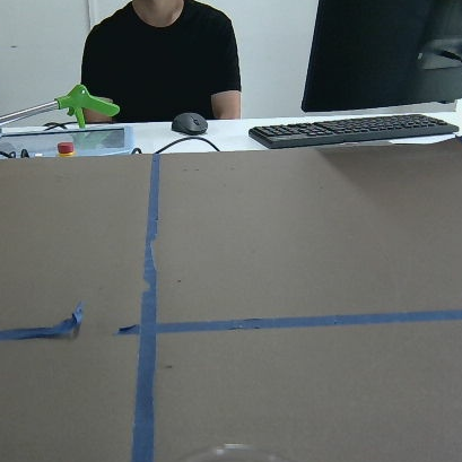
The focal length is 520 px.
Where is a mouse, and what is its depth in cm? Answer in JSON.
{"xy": [189, 123], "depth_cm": 121.6}
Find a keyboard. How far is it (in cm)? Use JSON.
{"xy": [392, 127], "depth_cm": 115.0}
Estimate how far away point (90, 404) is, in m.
0.26
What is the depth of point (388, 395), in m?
0.26
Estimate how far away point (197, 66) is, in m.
1.51
